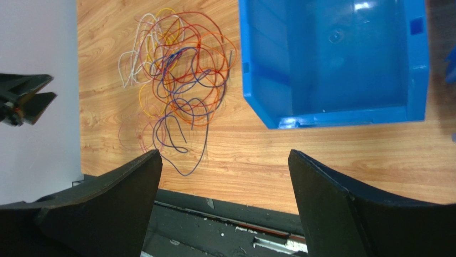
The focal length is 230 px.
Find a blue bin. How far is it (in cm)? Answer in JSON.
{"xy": [336, 52], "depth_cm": 29.0}
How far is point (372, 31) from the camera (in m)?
0.266
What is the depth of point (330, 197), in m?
0.088
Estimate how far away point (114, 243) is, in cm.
8.7
